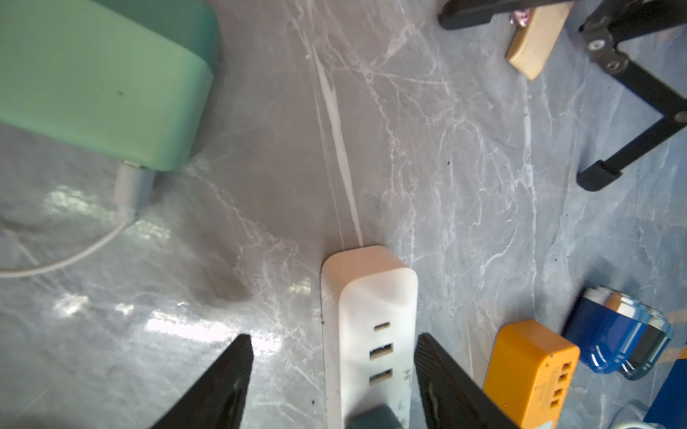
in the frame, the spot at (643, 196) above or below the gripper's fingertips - above
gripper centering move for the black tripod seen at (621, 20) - right by 146 mm, up by 114 mm
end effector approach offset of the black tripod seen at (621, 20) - 88 mm
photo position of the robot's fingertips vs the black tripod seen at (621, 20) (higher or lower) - lower
